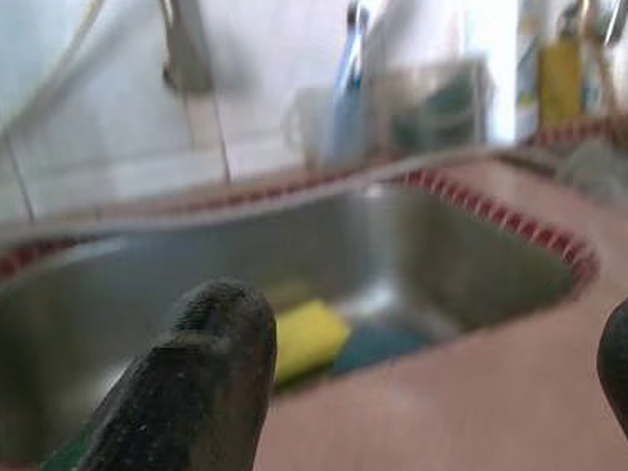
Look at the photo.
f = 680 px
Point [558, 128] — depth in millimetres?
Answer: 768
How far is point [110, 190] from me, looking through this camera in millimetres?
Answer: 679
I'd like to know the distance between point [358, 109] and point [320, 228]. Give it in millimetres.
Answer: 127
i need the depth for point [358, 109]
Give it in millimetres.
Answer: 680
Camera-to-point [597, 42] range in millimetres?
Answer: 766
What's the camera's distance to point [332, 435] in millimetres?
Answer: 297
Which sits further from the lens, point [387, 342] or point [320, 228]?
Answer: point [320, 228]
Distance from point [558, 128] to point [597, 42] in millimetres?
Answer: 112
